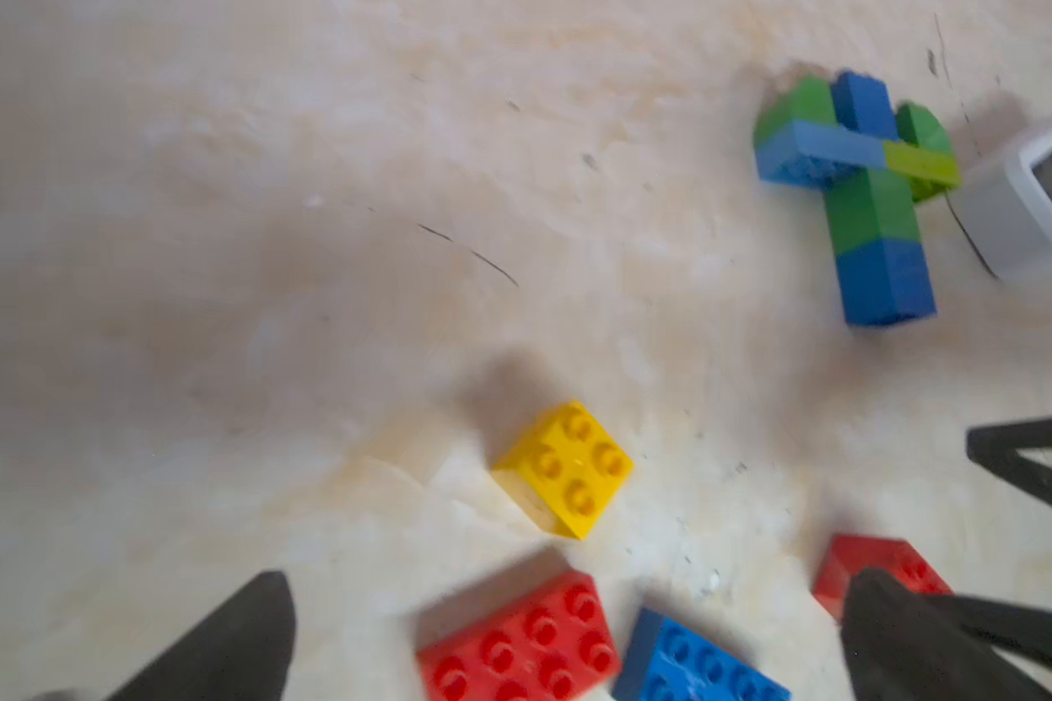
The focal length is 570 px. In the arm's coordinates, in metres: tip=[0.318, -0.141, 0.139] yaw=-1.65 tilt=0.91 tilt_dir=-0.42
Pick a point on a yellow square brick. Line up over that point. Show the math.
Yellow square brick: pixel (562, 470)
Spot straight below the gripper: (426, 558)
Offset right in the picture ~ 0.034 m
Offset up in the picture ~ 0.026 m
Picture right, in the arm's axes = (cos(yaw), sin(yaw)) = (cos(-1.65), sin(-1.65)) = (-0.079, -0.997)
Picture up, in the arm's axes = (-sin(yaw), cos(yaw)) = (0.997, -0.079)
Move = offset right * picture right + offset up * picture up = 0.034 * (-0.079, -0.997) + 0.026 * (0.997, -0.079) = (0.023, -0.036) m
New position = tip + move = (0.318, -0.141) + (0.023, -0.036) = (0.341, -0.177) m
Length of the move = sqrt(0.023**2 + (-0.036)**2) = 0.043 m
Lined up to begin with (within 0.02 m)? 0.043 >= 0.02, so no
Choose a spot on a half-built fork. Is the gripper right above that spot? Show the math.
Half-built fork: pixel (864, 191)
Spot straight below the gripper: (426, 558)
Offset right in the picture ~ 0.216 m
Offset up in the picture ~ 0.169 m
Picture right, in the arm's axes = (cos(yaw), sin(yaw)) = (cos(-1.65), sin(-1.65)) = (-0.079, -0.997)
Picture up, in the arm's axes = (-sin(yaw), cos(yaw)) = (0.997, -0.079)
Move = offset right * picture right + offset up * picture up = 0.216 * (-0.079, -0.997) + 0.169 * (0.997, -0.079) = (0.151, -0.229) m
New position = tip + move = (0.318, -0.141) + (0.151, -0.229) = (0.469, -0.370) m
Length of the move = sqrt(0.151**2 + (-0.229)**2) = 0.274 m
Lined up (within 0.02 m)? 0.274 >= 0.02, so no
